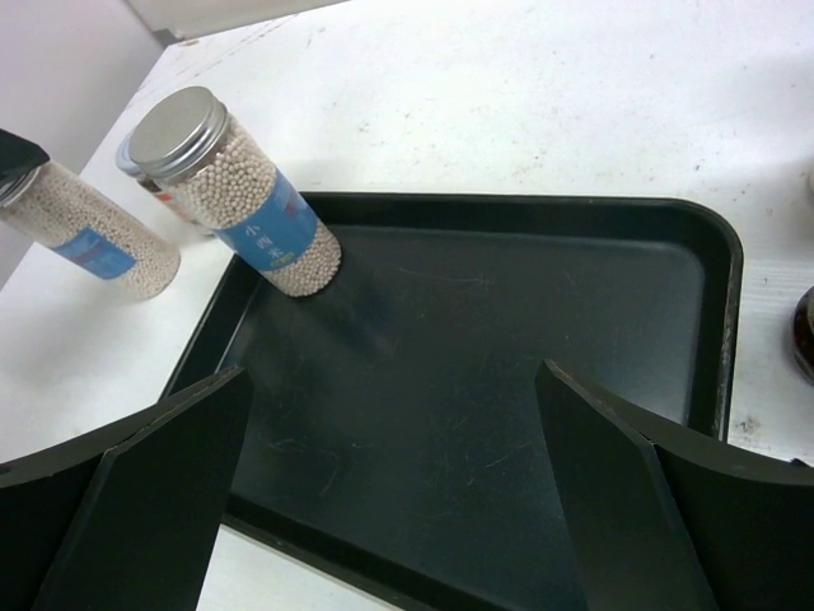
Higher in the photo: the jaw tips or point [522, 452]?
the jaw tips
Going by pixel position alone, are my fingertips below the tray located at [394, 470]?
no
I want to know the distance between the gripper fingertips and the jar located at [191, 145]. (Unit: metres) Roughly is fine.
0.19 metres
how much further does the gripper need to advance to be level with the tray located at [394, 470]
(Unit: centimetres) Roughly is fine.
3 centimetres
